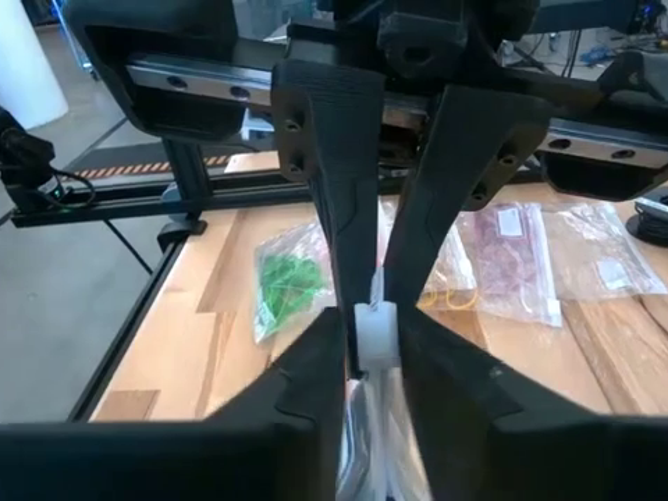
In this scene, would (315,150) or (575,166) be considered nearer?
(315,150)

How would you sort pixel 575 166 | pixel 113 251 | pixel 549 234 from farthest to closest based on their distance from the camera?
pixel 113 251 → pixel 549 234 → pixel 575 166

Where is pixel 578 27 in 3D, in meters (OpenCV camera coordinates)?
(0.432, -0.395, 0.794)

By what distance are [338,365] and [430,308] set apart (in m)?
0.339

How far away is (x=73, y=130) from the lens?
3.592 m

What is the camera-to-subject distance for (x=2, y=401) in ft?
4.790

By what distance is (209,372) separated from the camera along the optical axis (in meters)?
0.379

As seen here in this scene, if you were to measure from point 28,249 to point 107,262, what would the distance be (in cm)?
54.0

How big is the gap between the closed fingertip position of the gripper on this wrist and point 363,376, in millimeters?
16

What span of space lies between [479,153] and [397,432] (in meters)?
0.077

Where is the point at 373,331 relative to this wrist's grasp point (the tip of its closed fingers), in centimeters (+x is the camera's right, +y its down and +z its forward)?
(0.0, 0.2, 0.3)

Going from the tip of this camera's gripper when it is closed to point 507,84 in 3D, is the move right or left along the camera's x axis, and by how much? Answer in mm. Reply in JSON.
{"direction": "right", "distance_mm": 39}

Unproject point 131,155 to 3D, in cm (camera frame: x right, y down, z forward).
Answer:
(-137.4, -64.7, 304.6)

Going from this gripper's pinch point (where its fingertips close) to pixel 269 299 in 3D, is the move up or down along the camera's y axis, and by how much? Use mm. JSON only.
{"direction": "down", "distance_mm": 27}

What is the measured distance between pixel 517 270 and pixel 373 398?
0.344 m

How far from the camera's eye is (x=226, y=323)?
16.75 inches

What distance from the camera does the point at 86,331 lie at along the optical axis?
1.693 m

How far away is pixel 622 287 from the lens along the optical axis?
0.398m

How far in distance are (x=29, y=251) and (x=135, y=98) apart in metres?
2.566

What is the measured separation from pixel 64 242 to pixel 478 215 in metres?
2.350

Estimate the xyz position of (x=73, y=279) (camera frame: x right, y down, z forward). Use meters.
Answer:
(-1.168, 0.128, 2.005)

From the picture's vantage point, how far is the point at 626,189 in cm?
16.1

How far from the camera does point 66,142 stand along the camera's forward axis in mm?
3361

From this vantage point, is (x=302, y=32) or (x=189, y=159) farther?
(x=189, y=159)

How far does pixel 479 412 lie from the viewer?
61 millimetres

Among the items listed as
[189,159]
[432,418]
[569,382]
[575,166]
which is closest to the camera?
[432,418]
